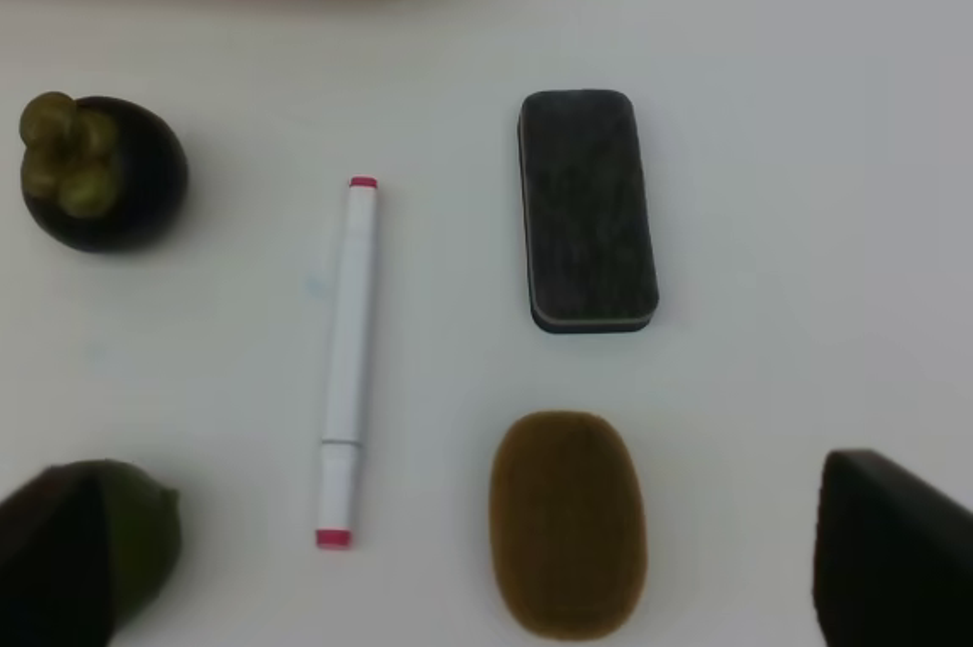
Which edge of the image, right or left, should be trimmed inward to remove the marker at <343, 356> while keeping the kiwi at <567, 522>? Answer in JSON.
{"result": "left"}
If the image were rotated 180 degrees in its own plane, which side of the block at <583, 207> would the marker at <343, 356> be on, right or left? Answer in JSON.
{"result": "right"}
